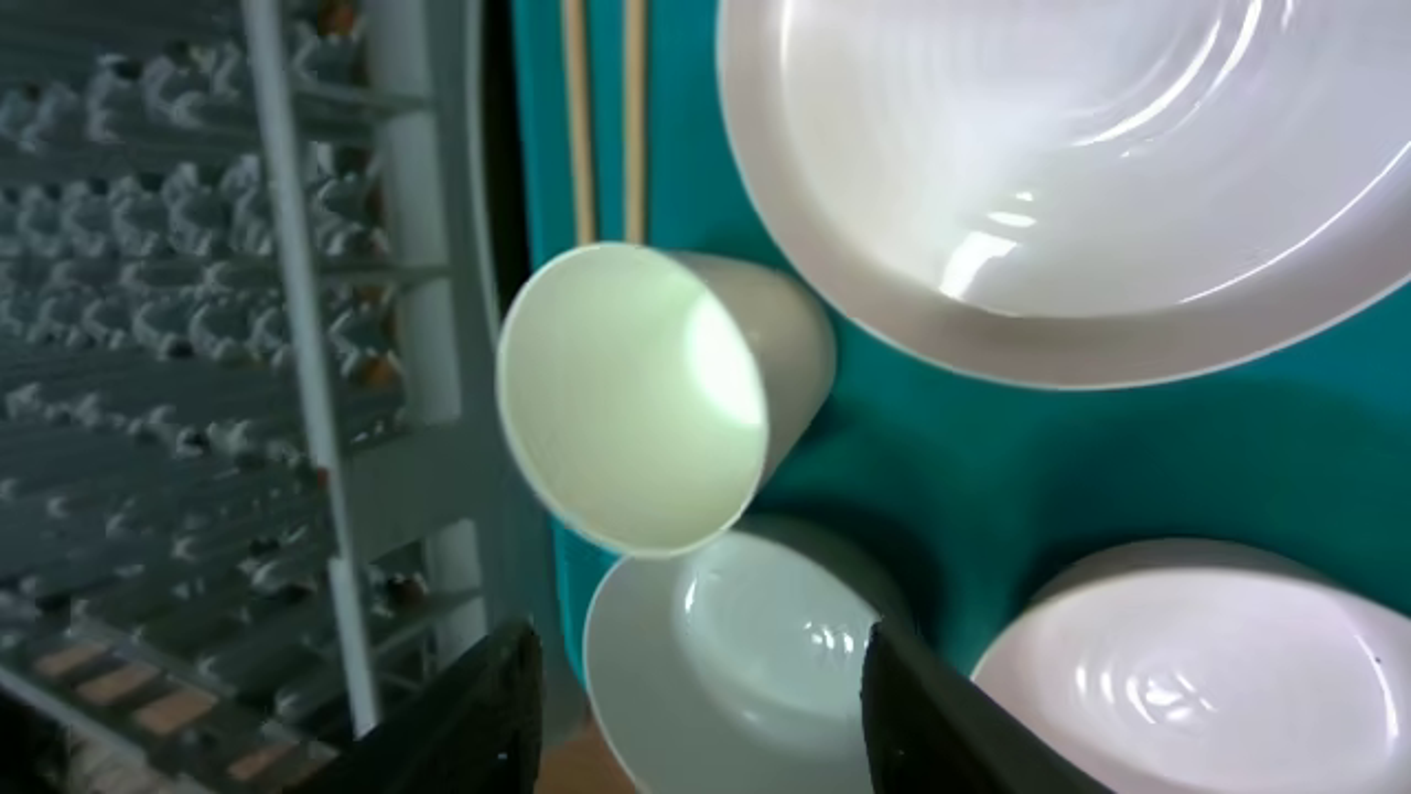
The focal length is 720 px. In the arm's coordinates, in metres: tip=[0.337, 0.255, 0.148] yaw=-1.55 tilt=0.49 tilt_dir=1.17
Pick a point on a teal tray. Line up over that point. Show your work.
Teal tray: pixel (982, 481)
Where the gripper would land: (911, 406)
Gap right in the picture ~ 0.023 m
Gap up in the picture ~ -0.020 m
Picture right, in the arm's axes = (cos(yaw), sin(yaw)) = (cos(-1.55), sin(-1.55)) = (0.021, -1.000)
Picture up, in the arm's axes = (-sin(yaw), cos(yaw)) = (1.000, 0.021)
Move = gap right * picture right + gap up * picture up = 0.023 * (0.021, -1.000) + (-0.020) * (1.000, 0.021) = (-0.020, -0.023) m
New position = tip + move = (0.337, 0.255) + (-0.020, -0.023) = (0.317, 0.232) m
Distance to move = sqrt((-0.020)**2 + (-0.023)**2) = 0.030 m
Lined up to begin with (within 0.02 m)? 0.030 >= 0.02, so no
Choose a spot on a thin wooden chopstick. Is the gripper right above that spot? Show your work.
Thin wooden chopstick: pixel (589, 223)
Where the gripper would land: (911, 406)
Gap right in the picture ~ -0.119 m
Gap up in the picture ~ 0.056 m
Picture right, in the arm's axes = (cos(yaw), sin(yaw)) = (cos(-1.55), sin(-1.55)) = (0.021, -1.000)
Picture up, in the arm's axes = (-sin(yaw), cos(yaw)) = (1.000, 0.021)
Move = gap right * picture right + gap up * picture up = -0.119 * (0.021, -1.000) + 0.056 * (1.000, 0.021) = (0.054, 0.120) m
New position = tip + move = (0.337, 0.255) + (0.054, 0.120) = (0.391, 0.375) m
Distance to move = sqrt(0.054**2 + 0.120**2) = 0.132 m
Lined up (within 0.02 m)? 0.132 >= 0.02, so no
